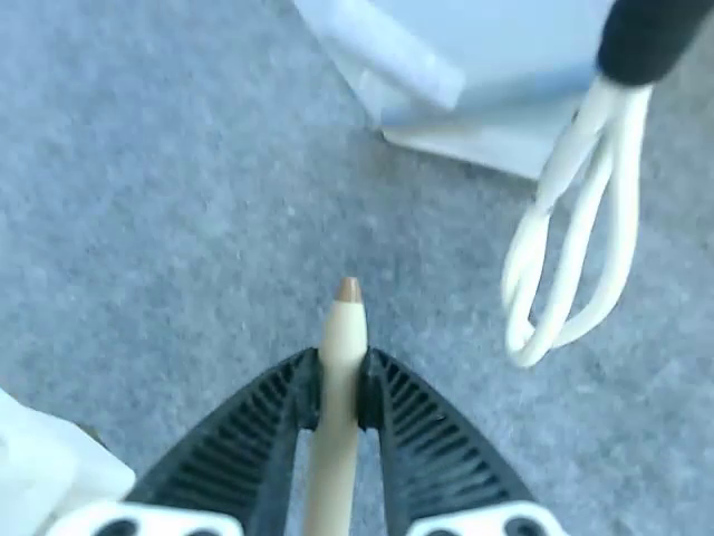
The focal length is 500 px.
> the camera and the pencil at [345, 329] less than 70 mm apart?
No.
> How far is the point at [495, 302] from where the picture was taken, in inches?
Its depth is about 9.5 in.
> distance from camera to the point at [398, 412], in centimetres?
The camera is 10.5 cm from the point at [398, 412].
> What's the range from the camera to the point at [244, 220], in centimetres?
Maybe 27.1 cm.
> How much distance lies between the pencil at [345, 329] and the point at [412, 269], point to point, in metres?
0.127 m or so.
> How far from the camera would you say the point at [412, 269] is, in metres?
Roughly 0.253 m.
